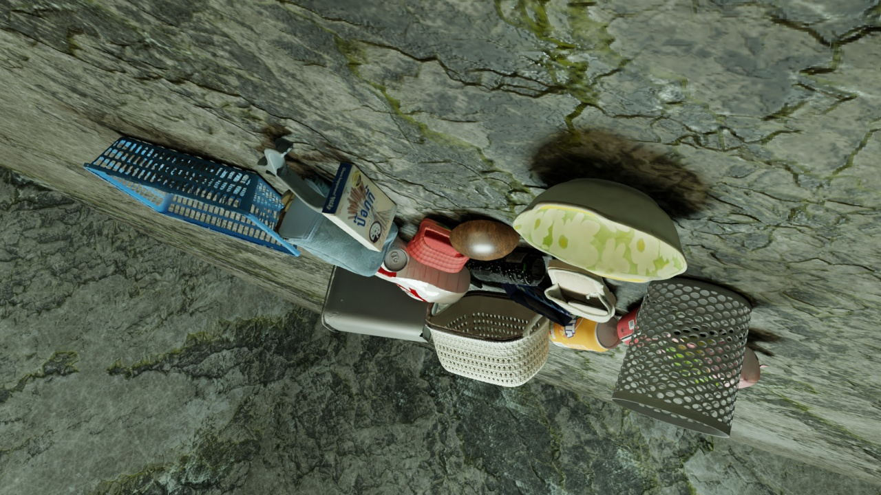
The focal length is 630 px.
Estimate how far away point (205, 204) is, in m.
1.190
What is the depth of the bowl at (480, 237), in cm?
95.0
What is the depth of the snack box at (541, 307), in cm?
113.5
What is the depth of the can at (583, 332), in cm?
123.7
